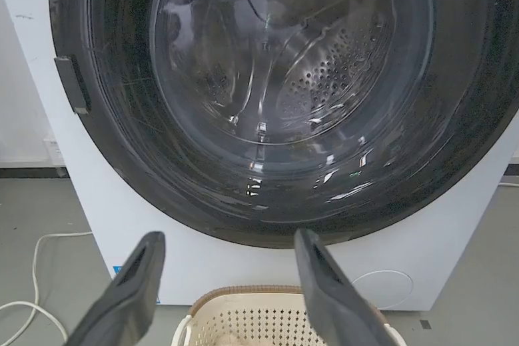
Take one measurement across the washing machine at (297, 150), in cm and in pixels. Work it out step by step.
Actual span ≈ 60.1 cm
Endpoints: (60, 150), (514, 150)
Span in pixels = 514 - 60 = 454 px
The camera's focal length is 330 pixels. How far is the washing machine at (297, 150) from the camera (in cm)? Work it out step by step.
Distance = focal length * actual span / span in pixels = 330 * 60.1 / 454 = 43.7 cm
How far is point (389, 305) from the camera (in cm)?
61.5
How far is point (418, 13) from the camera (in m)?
0.34
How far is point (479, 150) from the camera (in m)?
0.35
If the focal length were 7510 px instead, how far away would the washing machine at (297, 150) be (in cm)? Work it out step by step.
Distance = focal length * actual span / span in pixels = 7510 * 60.1 / 454 = 994.2 cm
